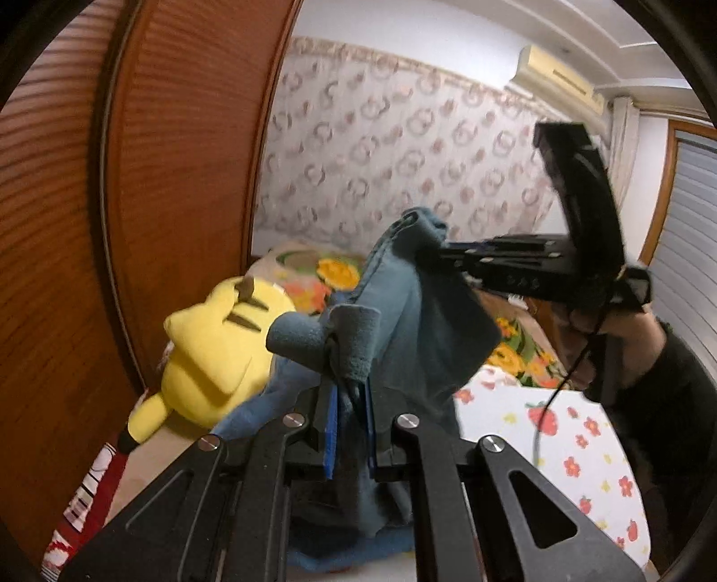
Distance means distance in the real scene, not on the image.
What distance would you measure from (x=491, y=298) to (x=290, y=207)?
58.32 inches

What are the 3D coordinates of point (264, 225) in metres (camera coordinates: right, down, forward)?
(-0.666, -0.585, 2.000)

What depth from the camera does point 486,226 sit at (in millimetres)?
1821

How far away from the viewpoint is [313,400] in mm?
92

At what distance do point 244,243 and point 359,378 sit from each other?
111.7 cm

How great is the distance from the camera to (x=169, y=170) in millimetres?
474

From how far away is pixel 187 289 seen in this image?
0.732 m

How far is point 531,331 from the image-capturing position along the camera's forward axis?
1174mm

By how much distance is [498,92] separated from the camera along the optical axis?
1324 mm

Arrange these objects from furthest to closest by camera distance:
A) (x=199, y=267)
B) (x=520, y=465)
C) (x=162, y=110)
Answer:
(x=199, y=267) → (x=162, y=110) → (x=520, y=465)

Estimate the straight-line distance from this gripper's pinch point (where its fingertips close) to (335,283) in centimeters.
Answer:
93.6

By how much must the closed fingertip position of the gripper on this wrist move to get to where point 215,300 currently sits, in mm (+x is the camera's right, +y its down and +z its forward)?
(-262, -37, 363)

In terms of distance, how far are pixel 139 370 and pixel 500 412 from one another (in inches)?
31.03

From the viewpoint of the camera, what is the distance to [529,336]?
112.6 cm

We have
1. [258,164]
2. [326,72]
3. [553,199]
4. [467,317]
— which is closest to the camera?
[467,317]

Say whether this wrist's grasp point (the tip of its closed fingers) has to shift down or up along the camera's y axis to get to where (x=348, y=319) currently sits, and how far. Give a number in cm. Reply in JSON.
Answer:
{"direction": "up", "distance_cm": 2.7}

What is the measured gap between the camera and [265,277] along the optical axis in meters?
0.968

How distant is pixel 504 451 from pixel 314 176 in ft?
6.505

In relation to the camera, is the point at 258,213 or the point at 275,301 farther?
the point at 258,213

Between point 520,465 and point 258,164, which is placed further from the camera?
point 258,164

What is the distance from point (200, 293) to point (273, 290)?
14.51 inches

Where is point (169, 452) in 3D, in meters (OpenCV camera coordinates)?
(-0.319, 0.265, 0.357)

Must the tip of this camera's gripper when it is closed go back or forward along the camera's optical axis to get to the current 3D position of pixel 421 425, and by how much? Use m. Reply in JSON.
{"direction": "back", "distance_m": 0.057}

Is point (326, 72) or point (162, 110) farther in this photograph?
point (326, 72)

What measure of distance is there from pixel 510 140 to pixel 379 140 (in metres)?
0.950

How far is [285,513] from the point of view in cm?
5.0

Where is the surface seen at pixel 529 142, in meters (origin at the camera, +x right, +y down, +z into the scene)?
(1.286, -1.159, 1.461)
